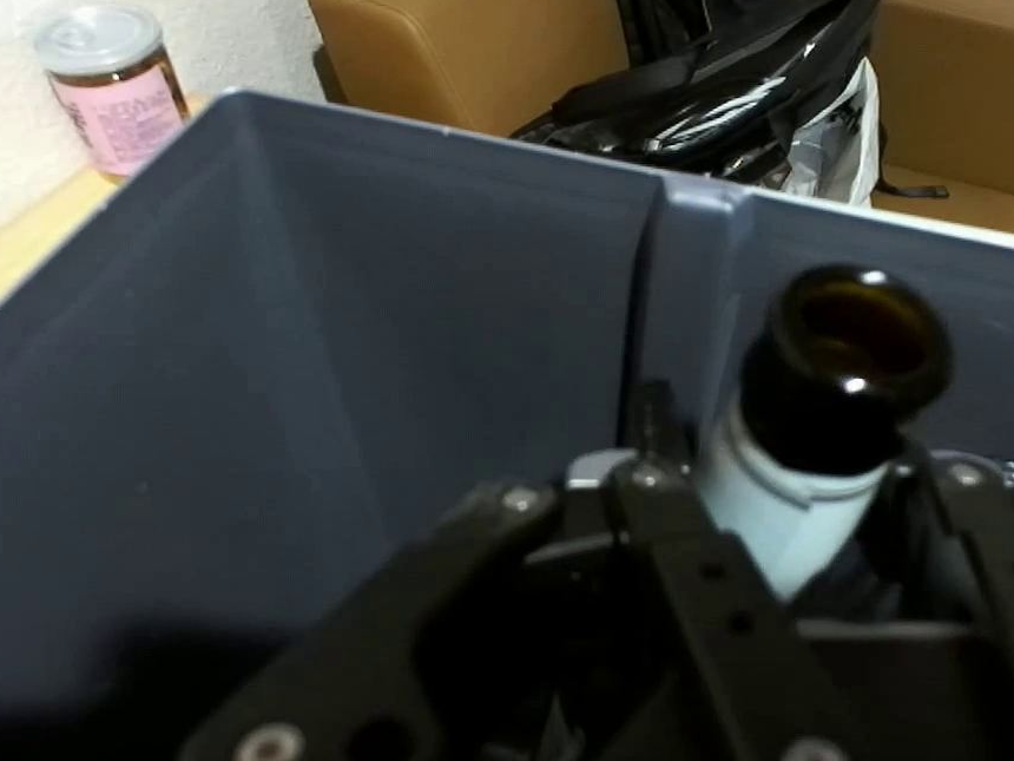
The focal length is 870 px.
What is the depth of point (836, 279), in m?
0.124
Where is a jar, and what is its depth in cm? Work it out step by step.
Pixel: (101, 51)
Edges: (65, 111), (168, 55)
Span in pixels = √((168 - 65)² + (111 - 55)²) = 117 px
Actual span ≈ 8.5 cm
Depth = focal length × actual span / span in pixels = 870 × 8.5 / 117 = 63.2 cm
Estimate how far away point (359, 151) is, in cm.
18.1
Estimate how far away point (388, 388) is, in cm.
23.4
